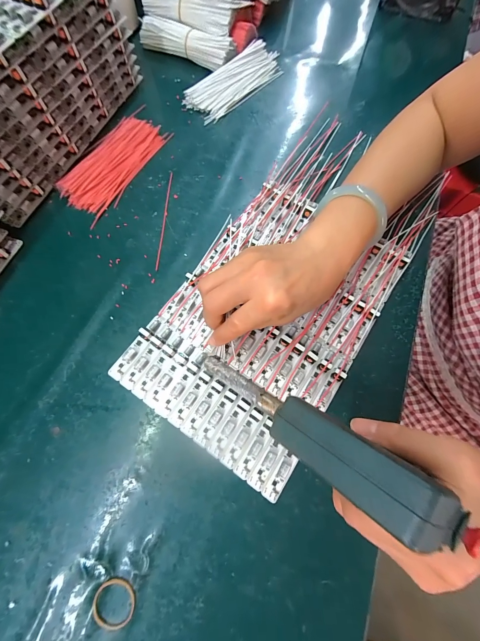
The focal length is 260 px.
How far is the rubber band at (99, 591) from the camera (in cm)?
19.8
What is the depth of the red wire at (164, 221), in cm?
31.5
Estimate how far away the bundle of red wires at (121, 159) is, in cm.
33.7
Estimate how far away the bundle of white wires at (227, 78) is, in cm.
38.3
